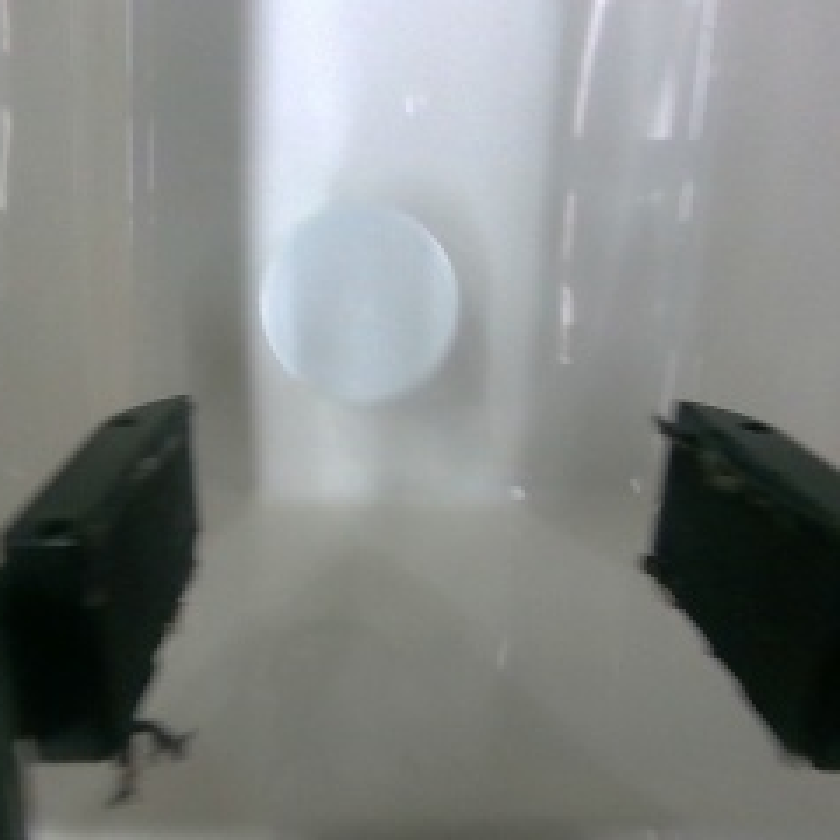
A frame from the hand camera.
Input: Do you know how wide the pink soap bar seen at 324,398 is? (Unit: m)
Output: can't see any pink soap bar
